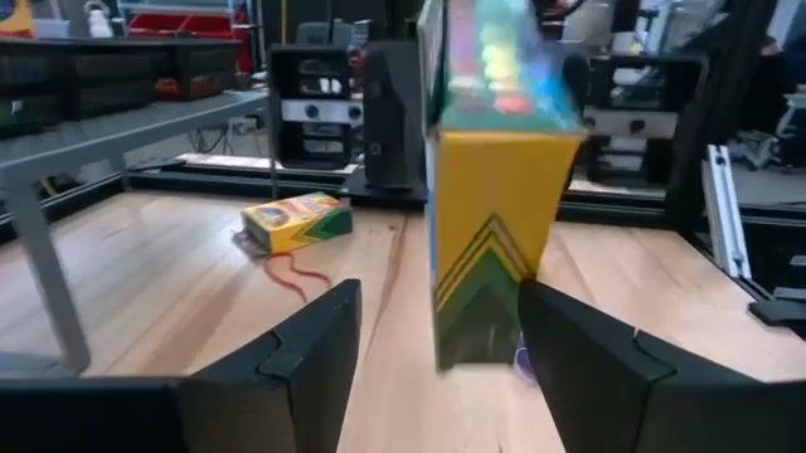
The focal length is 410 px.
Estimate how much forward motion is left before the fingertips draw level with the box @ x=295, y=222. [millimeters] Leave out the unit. 297
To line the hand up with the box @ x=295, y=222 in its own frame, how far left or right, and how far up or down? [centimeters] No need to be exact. 12 to the left / 8 down
